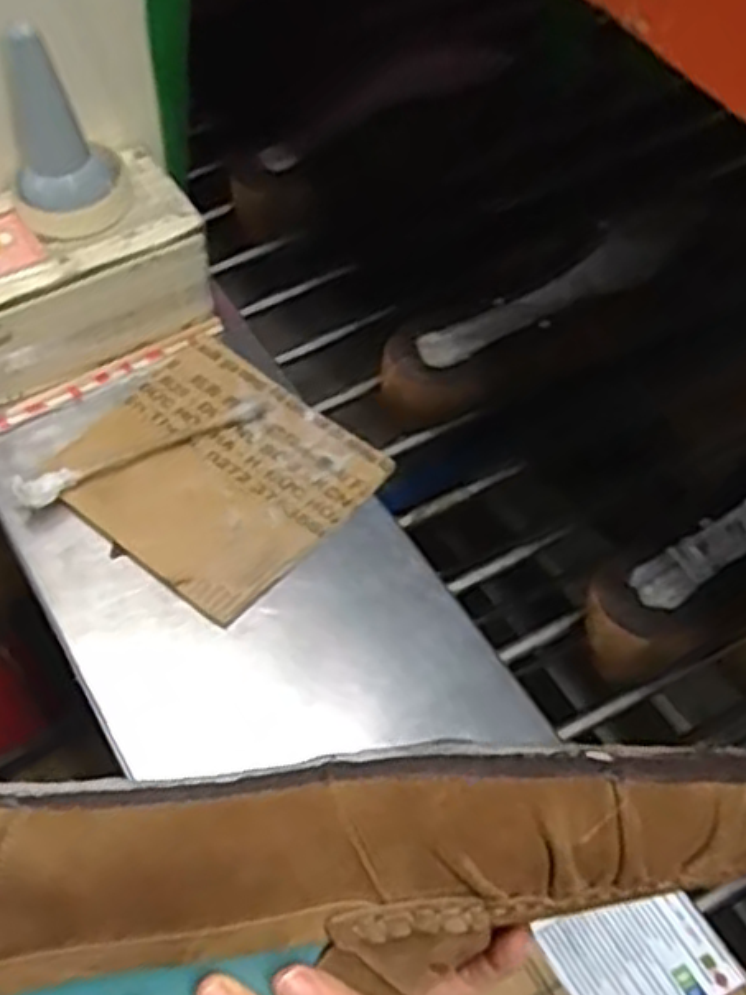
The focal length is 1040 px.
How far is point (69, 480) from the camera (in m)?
0.724
